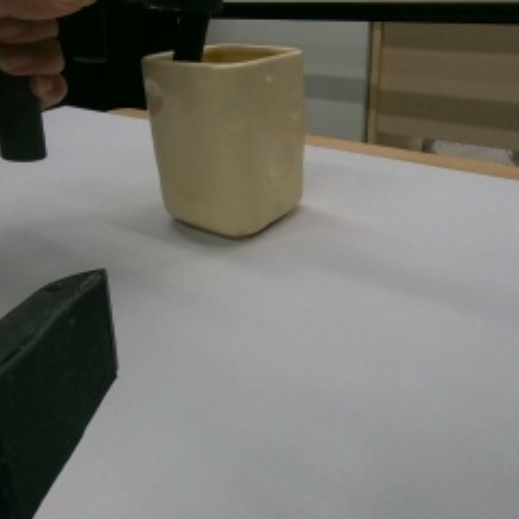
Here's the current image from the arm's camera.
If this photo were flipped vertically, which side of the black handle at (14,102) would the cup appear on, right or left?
right
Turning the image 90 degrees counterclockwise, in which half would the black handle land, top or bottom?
bottom
